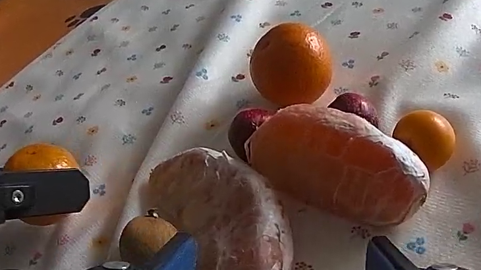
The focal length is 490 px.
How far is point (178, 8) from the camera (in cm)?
36.8
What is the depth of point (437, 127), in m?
0.189
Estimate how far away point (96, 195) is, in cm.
22.7
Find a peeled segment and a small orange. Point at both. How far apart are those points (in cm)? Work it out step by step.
Peeled segment: at (201, 189), depth ~ 19.5 cm
Small orange: at (425, 133), depth ~ 18.9 cm
Difference across the image ~ 9.2 cm
Depth difference = 19.5 - 18.9 = 0.6 cm
Distance = sqrt(difference across the image**2 + depth difference**2) = sqrt(9.2**2 + 0.6**2) = 9.2 cm
